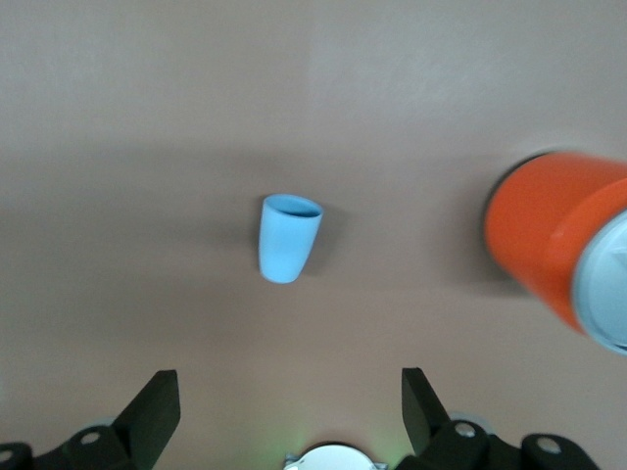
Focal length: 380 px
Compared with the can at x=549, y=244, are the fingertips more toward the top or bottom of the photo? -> The fingertips are nearer the bottom of the photo than the can at x=549, y=244.
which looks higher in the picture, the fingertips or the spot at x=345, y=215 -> In the picture, the spot at x=345, y=215 appears higher than the fingertips.
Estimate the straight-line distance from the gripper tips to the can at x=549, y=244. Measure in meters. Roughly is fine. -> The gap is 0.33 meters.
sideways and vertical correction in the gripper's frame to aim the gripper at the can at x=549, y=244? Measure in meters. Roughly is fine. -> Move the gripper 0.24 meters to the right and 0.03 meters up.
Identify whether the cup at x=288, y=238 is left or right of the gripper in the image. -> Confirmed: left.
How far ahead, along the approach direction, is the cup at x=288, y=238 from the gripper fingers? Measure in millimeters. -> Looks like 332 millimeters.
